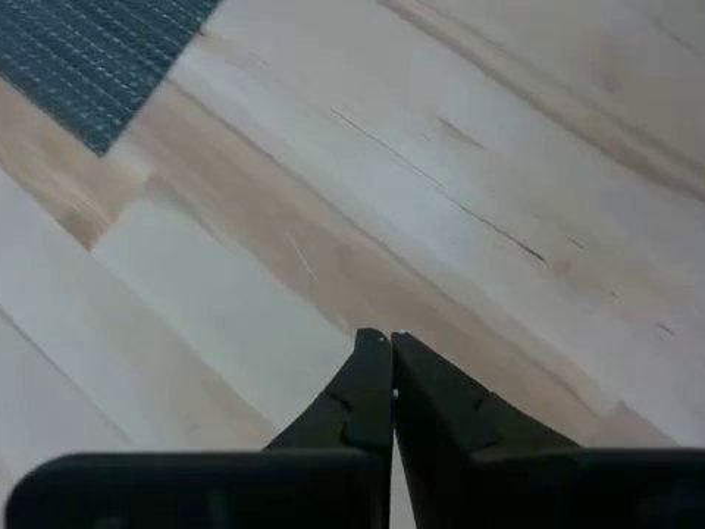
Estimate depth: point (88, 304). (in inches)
8 in.
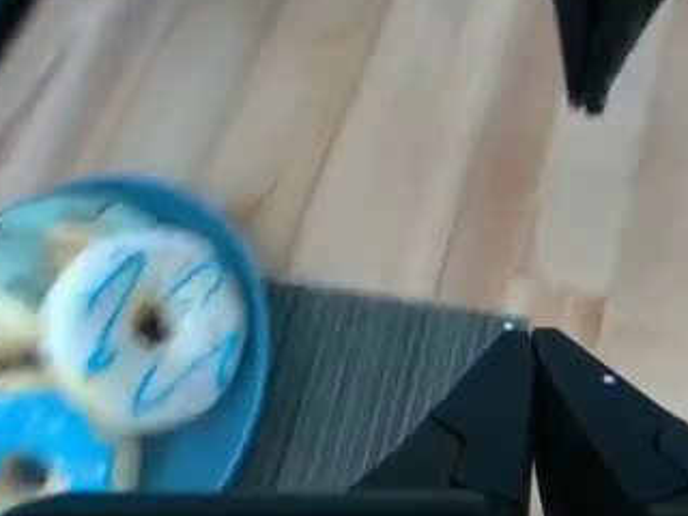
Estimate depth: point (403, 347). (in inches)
13 in.
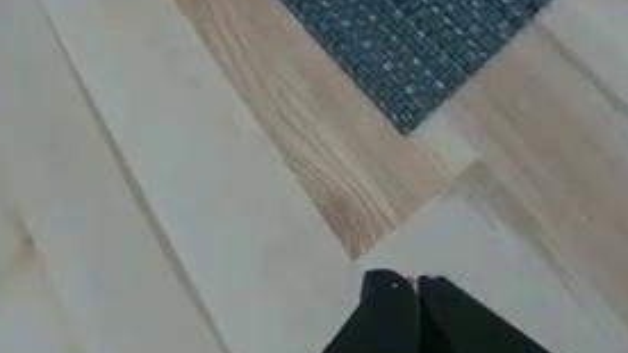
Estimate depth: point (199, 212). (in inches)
9 in.
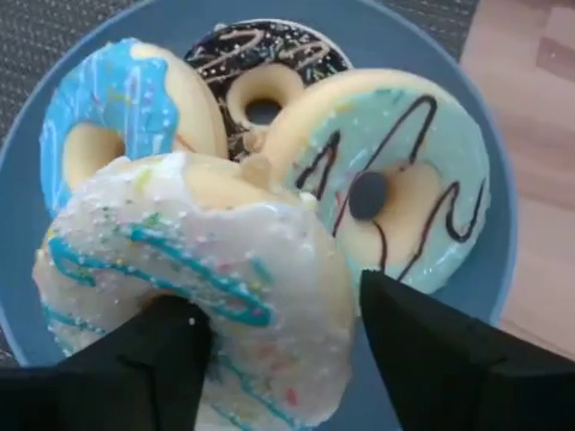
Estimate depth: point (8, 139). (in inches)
5 in.
